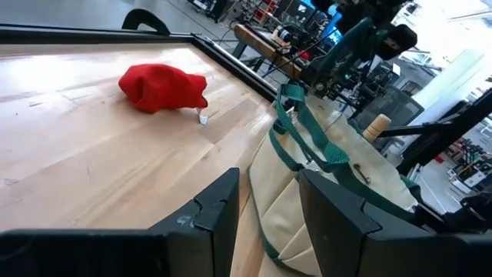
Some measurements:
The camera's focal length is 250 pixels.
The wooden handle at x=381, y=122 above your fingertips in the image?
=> Yes.
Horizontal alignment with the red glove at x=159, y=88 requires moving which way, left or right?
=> My answer: left.
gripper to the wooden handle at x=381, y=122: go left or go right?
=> Right, I think.
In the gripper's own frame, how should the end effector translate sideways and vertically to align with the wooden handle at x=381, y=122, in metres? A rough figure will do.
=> Shift 0.18 metres to the right and 0.04 metres down.
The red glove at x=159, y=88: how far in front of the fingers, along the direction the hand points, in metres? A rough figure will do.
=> 0.26 metres or so.
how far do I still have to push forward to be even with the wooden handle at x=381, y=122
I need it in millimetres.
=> Something like 237 millimetres.
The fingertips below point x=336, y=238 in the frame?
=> No.
